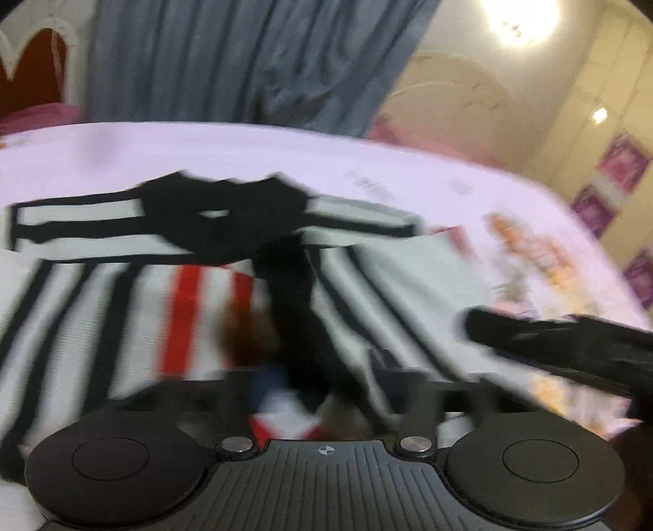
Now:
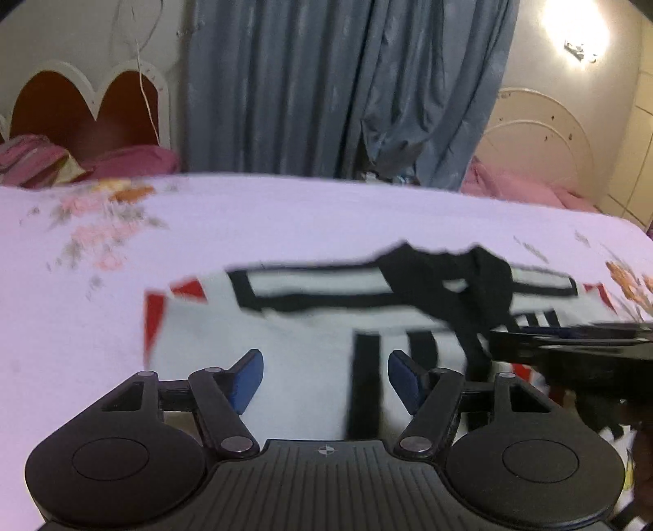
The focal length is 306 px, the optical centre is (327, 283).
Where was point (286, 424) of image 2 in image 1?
out of view
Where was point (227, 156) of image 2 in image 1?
[125, 109]
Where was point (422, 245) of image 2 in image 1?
[205, 175]
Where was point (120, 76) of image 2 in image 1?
[37, 34]
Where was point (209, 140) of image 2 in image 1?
[110, 95]
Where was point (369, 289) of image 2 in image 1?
[112, 217]
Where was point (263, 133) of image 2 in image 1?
[163, 86]
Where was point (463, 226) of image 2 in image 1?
[276, 158]
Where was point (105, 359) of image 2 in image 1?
out of view
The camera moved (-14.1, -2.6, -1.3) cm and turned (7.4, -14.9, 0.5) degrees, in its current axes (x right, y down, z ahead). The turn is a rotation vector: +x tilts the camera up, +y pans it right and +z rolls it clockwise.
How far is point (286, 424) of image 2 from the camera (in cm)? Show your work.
In image 1: out of view, so can't triangulate
Depth ≈ 14.7 cm
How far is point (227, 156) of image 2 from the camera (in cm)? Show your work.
In image 1: (125, 109)
Lens distortion: too large to triangulate
Depth ≈ 123.3 cm
